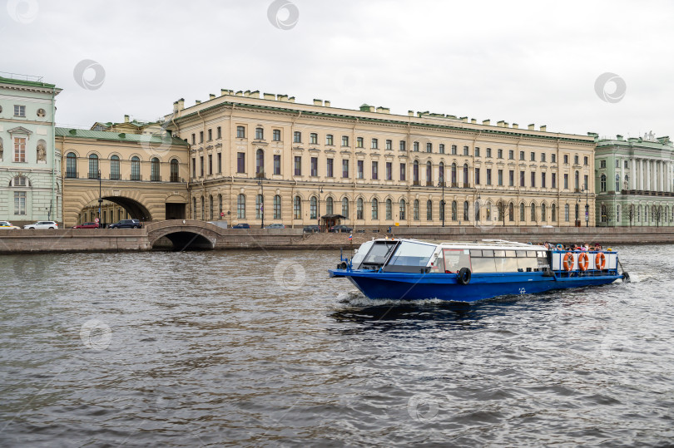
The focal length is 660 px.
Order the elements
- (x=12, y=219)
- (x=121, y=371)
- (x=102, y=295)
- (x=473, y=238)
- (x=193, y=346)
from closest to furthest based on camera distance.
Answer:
(x=121, y=371), (x=193, y=346), (x=102, y=295), (x=12, y=219), (x=473, y=238)

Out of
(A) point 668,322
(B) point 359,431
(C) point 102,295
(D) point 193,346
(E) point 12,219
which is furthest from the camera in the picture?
(E) point 12,219

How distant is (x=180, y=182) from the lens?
72.1 m

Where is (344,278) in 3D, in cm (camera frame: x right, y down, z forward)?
(35, 270, 3238)

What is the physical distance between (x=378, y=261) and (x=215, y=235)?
115 feet

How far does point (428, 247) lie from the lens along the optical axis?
73.1 ft

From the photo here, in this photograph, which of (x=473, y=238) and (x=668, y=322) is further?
(x=473, y=238)

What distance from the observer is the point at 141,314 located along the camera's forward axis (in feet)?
65.5

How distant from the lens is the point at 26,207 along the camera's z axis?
55.7 metres

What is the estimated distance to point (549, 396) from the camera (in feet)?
38.1

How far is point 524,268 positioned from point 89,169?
165ft

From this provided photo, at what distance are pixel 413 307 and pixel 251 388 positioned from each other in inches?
418

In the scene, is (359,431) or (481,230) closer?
(359,431)

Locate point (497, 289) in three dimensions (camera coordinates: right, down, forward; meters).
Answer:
(5.87, 2.41, 24.17)

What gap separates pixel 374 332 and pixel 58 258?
3270cm

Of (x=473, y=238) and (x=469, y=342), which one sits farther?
(x=473, y=238)

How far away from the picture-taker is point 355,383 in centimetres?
1226

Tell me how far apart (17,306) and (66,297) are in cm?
243

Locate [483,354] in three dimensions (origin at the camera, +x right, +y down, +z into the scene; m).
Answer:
(3.30, 2.94, 14.84)

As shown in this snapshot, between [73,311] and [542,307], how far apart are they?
15.6 m

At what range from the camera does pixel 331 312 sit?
2078cm

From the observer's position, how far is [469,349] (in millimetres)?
15375

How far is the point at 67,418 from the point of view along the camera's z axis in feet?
33.6
